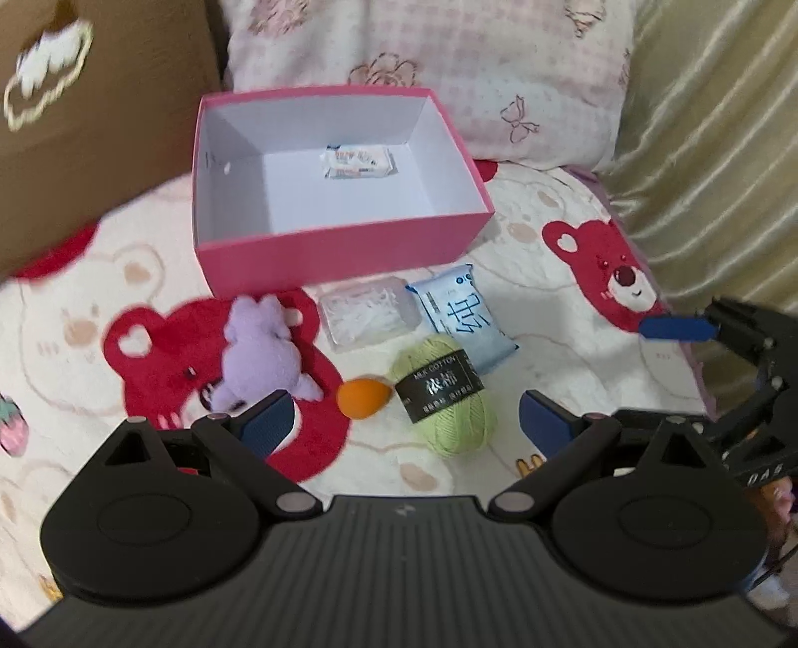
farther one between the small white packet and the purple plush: small white packet
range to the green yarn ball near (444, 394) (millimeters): 322
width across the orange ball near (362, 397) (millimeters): 40
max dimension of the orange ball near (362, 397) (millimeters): 56
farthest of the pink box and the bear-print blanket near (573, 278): bear-print blanket
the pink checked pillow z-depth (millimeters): 407
